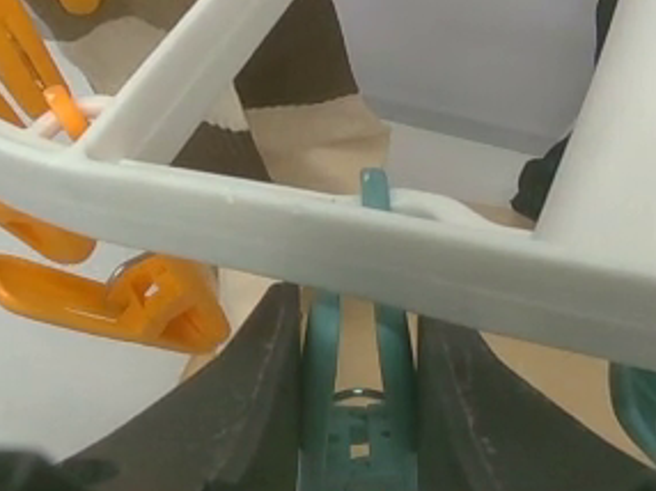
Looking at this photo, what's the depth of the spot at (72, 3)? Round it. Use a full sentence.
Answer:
The distance between the lens and the spot at (72, 3) is 30 centimeters.
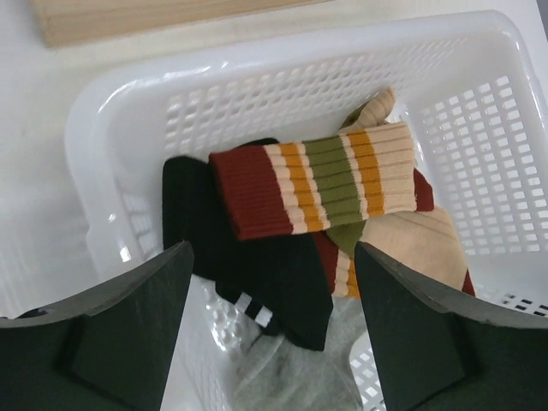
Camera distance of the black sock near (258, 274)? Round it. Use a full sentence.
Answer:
The distance between the lens and the black sock near (258, 274) is 22 centimeters.
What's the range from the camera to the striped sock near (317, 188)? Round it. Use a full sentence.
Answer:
Relative to the camera, the striped sock near (317, 188) sits at a depth of 24 centimeters.
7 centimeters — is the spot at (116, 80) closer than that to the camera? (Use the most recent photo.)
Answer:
no
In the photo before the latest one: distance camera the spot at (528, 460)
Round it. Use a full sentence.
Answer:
Along the camera's viewing axis, the spot at (528, 460) is 8 centimeters out.
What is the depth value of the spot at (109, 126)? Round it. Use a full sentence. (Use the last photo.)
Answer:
Judging by eye, the spot at (109, 126) is 14 centimeters from the camera.
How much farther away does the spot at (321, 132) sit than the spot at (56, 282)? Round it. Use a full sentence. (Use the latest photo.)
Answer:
The offset in depth of the spot at (321, 132) relative to the spot at (56, 282) is 9 centimeters.
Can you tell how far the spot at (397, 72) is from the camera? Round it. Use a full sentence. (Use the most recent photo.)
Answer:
The spot at (397, 72) sits 26 centimeters from the camera.
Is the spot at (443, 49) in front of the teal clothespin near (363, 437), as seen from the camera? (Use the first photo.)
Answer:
no
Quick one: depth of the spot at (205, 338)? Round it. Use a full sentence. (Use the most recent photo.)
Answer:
From the lens, the spot at (205, 338) is about 24 centimeters away.
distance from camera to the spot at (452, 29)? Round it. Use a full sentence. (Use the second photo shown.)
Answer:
The range from the camera to the spot at (452, 29) is 24 centimeters.
